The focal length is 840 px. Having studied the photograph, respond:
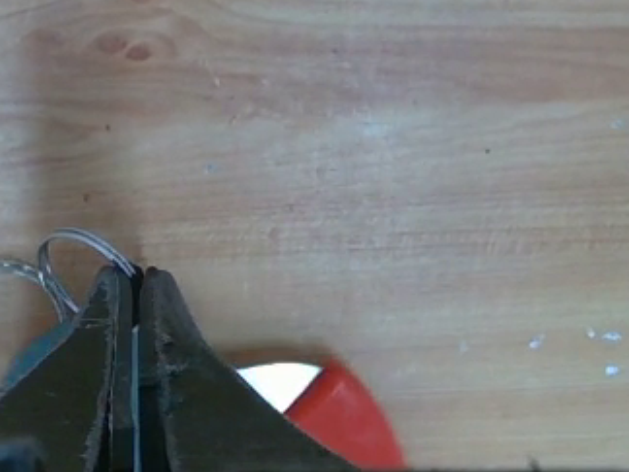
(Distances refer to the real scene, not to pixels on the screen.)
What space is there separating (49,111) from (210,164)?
31 millimetres

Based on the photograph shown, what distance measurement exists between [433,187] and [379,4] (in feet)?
0.119

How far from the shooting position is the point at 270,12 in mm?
150

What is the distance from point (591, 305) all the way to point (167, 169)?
0.089 meters

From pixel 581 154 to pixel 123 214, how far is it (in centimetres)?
8.8

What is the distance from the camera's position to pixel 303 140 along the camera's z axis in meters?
0.158

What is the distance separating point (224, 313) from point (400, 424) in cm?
4.5

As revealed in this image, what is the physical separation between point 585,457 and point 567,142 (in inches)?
2.69

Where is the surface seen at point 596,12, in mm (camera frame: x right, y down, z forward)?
(50, -41, 163)

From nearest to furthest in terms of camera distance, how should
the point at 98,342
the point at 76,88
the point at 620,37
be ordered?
the point at 98,342 → the point at 76,88 → the point at 620,37

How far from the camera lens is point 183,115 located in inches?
5.96

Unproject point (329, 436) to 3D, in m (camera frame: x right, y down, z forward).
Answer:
(0.002, 0.039, 0.172)

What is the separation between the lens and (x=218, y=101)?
0.152m

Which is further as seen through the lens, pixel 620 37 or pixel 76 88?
pixel 620 37

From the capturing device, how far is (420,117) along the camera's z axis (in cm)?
16.2

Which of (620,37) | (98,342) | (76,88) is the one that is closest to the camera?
(98,342)

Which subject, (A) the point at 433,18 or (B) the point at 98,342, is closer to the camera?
(B) the point at 98,342

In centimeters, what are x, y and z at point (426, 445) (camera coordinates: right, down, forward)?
(2.2, 4.3, 18.4)

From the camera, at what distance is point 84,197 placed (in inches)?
5.97

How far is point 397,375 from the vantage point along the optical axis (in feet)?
0.581

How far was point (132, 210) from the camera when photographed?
15.5cm

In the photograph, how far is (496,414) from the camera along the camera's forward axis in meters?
0.185
